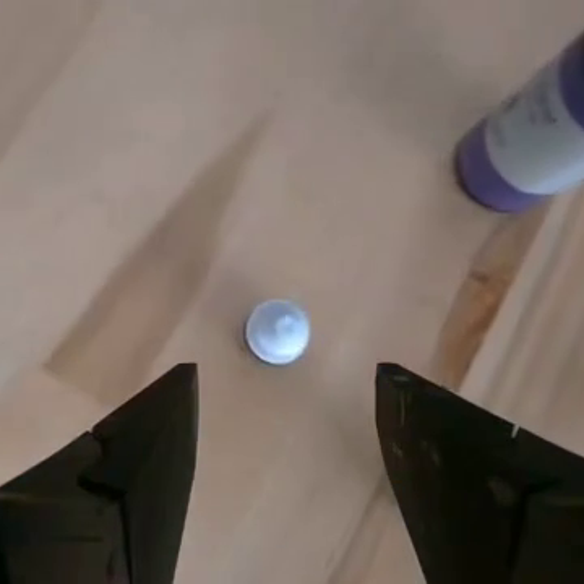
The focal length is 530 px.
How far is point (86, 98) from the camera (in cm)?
18.5
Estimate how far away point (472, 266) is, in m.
0.18
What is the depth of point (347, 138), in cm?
18.8
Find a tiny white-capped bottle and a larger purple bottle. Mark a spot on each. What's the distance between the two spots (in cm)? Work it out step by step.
Tiny white-capped bottle: at (279, 331), depth ~ 14.0 cm
Larger purple bottle: at (575, 114), depth ~ 13.0 cm
Offset in the image plane ~ 9.1 cm
Depth offset = 14.0 - 13.0 = 1.0 cm
Straight-line distance = sqrt(offset in the image plane**2 + depth offset**2) = sqrt(9.1**2 + 1.0**2) = 9.2 cm
